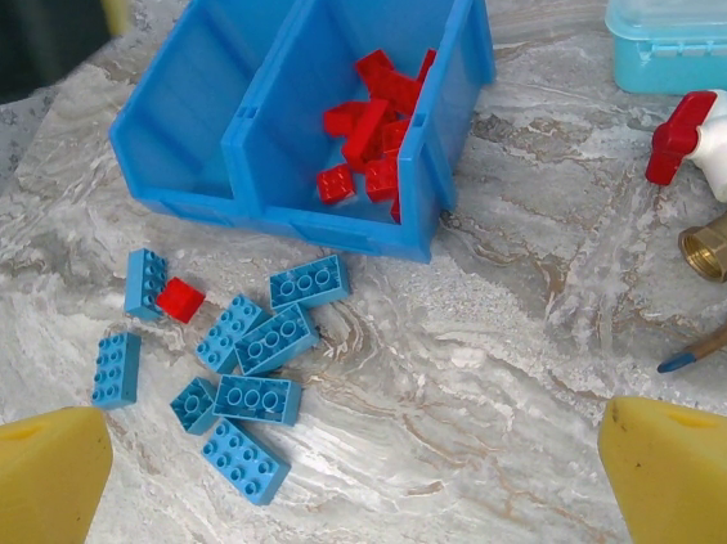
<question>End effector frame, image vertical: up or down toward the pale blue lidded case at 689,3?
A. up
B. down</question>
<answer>A. up</answer>
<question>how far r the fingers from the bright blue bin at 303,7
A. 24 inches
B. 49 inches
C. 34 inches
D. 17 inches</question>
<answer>D. 17 inches</answer>
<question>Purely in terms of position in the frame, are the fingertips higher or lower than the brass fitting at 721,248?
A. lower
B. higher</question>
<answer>A. lower</answer>
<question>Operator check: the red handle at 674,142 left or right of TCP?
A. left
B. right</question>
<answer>B. right</answer>
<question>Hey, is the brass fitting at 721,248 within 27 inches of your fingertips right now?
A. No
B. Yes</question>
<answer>B. Yes</answer>
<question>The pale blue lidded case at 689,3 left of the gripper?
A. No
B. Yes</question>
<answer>A. No</answer>
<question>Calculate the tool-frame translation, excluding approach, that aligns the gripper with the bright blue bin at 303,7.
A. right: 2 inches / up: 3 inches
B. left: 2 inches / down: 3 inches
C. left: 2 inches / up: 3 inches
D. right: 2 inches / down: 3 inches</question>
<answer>C. left: 2 inches / up: 3 inches</answer>
